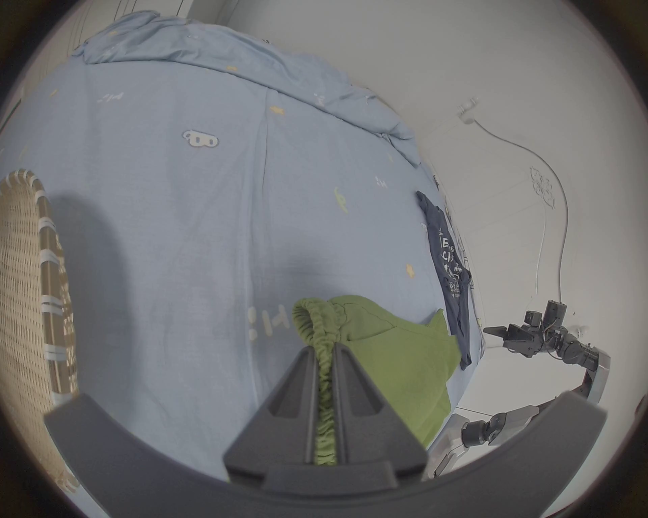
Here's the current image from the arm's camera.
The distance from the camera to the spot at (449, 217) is 33.4 inches.
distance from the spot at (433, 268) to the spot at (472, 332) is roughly 17.2 inches
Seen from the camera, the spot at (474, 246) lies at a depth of 29.0 inches.
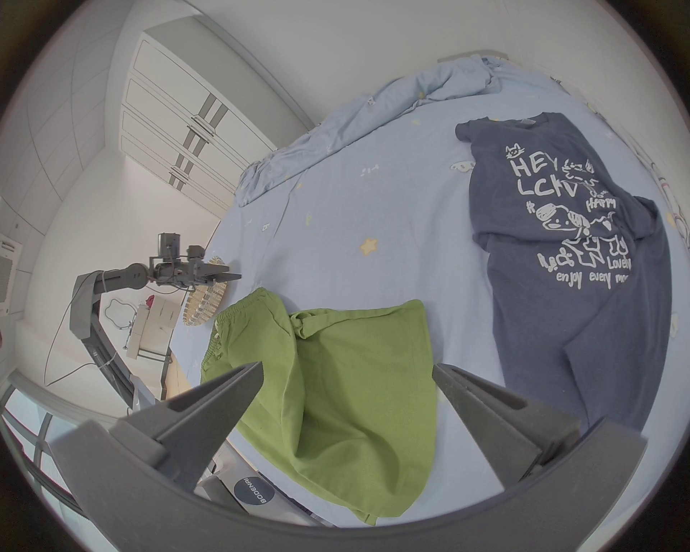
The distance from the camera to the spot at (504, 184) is 8.2 inches.
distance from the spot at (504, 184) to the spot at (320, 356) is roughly 15.1 inches
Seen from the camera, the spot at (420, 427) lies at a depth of 6.1 inches.
